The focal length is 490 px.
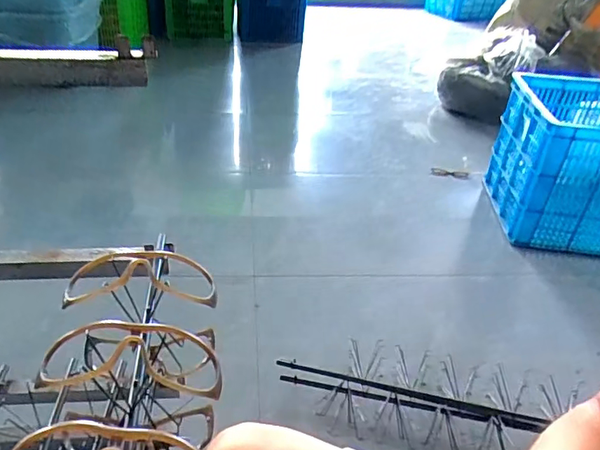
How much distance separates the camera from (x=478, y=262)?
1.395 m

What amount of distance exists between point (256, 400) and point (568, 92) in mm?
1409

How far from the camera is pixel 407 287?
1274mm

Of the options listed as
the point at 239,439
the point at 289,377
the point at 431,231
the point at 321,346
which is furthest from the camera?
the point at 431,231

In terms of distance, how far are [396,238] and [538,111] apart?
0.510 meters

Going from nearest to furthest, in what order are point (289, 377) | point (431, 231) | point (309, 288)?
point (289, 377)
point (309, 288)
point (431, 231)

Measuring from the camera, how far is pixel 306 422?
908 mm

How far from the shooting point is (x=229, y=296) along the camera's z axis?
3.864 feet

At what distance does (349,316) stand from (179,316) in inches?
15.24

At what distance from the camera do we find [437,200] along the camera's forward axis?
1656 mm

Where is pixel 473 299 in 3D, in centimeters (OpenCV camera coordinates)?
(43.4, 18.7, 127.6)

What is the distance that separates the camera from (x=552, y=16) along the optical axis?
2.398 meters

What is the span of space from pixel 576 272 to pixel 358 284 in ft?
1.998

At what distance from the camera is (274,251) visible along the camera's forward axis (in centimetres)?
133.3

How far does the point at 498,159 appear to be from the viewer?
163.4cm

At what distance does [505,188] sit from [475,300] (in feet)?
1.526

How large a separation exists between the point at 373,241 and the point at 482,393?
1.726ft

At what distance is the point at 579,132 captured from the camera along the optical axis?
1283 mm

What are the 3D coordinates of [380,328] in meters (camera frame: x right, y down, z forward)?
(0.185, 0.239, 1.158)

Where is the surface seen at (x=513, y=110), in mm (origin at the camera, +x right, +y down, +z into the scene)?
(653, -351, 1562)

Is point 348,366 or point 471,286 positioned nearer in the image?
point 348,366

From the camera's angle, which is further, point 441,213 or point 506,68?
point 506,68

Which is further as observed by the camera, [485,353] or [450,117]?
[450,117]
